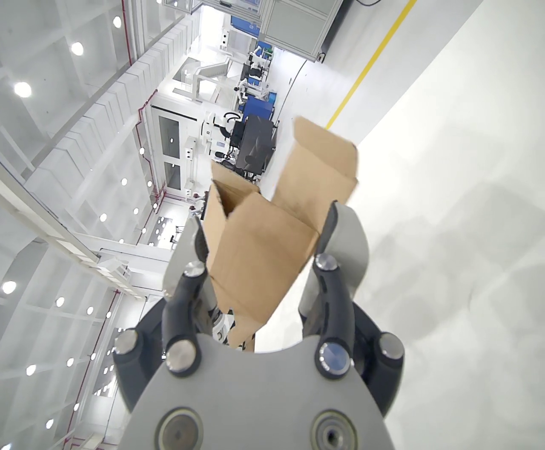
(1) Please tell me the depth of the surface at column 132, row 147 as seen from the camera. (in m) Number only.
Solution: 5.66
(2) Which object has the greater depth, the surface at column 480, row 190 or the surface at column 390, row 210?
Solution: surface at column 390, row 210
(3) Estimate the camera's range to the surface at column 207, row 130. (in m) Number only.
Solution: 3.87
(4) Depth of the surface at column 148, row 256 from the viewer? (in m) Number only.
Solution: 5.00
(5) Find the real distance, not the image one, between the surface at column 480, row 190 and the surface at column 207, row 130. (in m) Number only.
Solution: 4.24
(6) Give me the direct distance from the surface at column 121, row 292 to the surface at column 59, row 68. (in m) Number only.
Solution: 6.15
